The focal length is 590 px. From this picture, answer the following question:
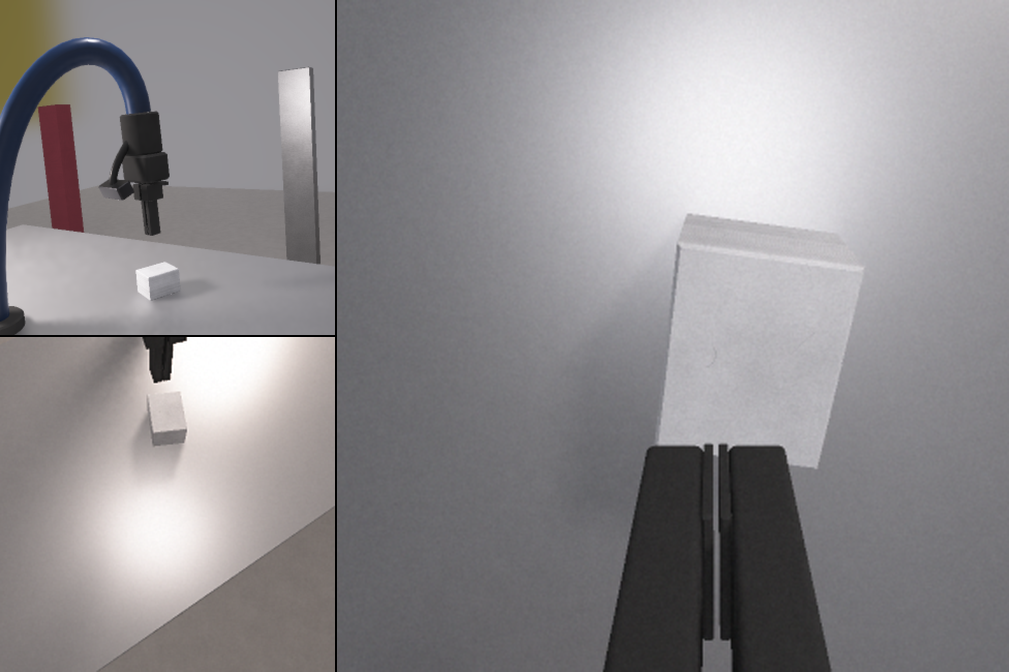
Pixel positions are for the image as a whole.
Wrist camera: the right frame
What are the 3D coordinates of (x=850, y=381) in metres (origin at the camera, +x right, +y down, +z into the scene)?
(0.065, 0.017, 0.214)

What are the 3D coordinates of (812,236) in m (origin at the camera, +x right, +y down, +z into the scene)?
(0.044, -0.031, 0.183)

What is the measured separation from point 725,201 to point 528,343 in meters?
0.087

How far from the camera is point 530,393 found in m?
0.226

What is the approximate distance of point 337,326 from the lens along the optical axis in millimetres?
222

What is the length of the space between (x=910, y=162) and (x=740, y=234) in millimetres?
61

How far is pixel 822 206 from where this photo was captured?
0.191 m

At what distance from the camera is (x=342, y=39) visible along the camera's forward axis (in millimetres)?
185

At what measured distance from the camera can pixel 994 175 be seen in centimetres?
18.3

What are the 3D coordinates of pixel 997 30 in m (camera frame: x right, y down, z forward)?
(0.095, -0.090, 0.168)

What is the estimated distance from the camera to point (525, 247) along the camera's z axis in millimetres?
205

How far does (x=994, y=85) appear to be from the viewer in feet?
0.568

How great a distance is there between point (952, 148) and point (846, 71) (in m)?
0.041

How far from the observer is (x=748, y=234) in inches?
6.94

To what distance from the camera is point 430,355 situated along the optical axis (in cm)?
22.4

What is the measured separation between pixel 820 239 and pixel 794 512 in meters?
0.122

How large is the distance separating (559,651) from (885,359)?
19.9 cm
